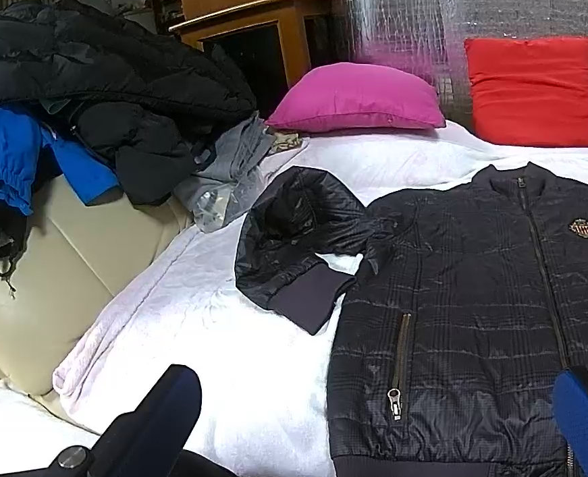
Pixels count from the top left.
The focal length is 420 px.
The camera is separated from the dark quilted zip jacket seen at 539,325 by 37.6 cm.
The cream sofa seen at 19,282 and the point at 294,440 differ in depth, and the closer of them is the point at 294,440.
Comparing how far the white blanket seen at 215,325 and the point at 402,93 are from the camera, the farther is the point at 402,93.
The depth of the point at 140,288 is 70.2 cm.
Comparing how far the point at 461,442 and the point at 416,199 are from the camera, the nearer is the point at 461,442.
